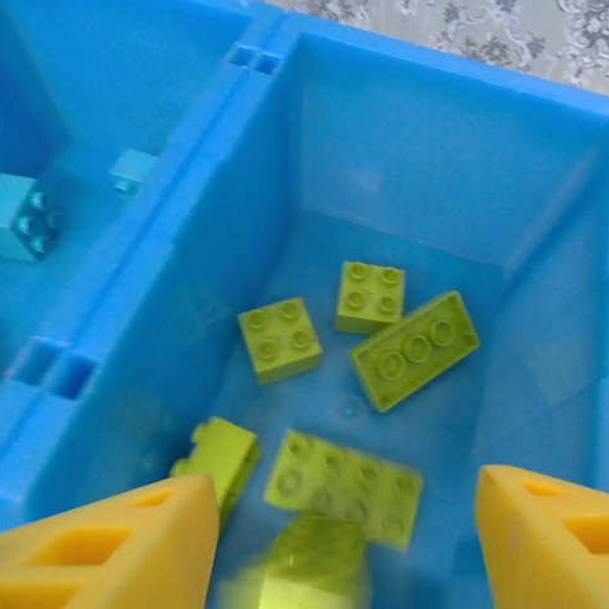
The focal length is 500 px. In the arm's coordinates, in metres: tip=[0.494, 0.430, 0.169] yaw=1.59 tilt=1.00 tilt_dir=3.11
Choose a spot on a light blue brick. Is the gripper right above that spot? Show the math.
Light blue brick: pixel (15, 218)
Where the gripper would land: (325, 550)
Offset right in the picture ~ -0.152 m
Offset up in the picture ~ 0.146 m
Picture right, in the arm's axes = (cos(yaw), sin(yaw)) = (cos(1.59), sin(1.59)) = (-0.019, 1.000)
Picture up, in the arm's axes = (-sin(yaw), cos(yaw)) = (-1.000, -0.019)
Move = offset right * picture right + offset up * picture up = -0.152 * (-0.019, 1.000) + 0.146 * (-1.000, -0.019) = (-0.143, -0.155) m
New position = tip + move = (0.494, 0.430) + (-0.143, -0.155) = (0.351, 0.275) m
Length of the move = sqrt((-0.143)**2 + (-0.155)**2) = 0.211 m
Lined up (within 0.02 m)? 0.211 >= 0.02, so no
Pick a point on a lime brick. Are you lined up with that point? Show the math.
Lime brick: pixel (421, 345)
Where the gripper would land: (325, 550)
Offset right in the picture ~ 0.048 m
Offset up in the picture ~ 0.092 m
Picture right, in the arm's axes = (cos(yaw), sin(yaw)) = (cos(1.59), sin(1.59)) = (-0.019, 1.000)
Picture up, in the arm's axes = (-sin(yaw), cos(yaw)) = (-1.000, -0.019)
Move = offset right * picture right + offset up * picture up = 0.048 * (-0.019, 1.000) + 0.092 * (-1.000, -0.019) = (-0.093, 0.046) m
New position = tip + move = (0.494, 0.430) + (-0.093, 0.046) = (0.401, 0.476) m
Length of the move = sqrt((-0.093)**2 + 0.046**2) = 0.104 m
Lined up (within 0.02 m)? 0.104 >= 0.02, so no
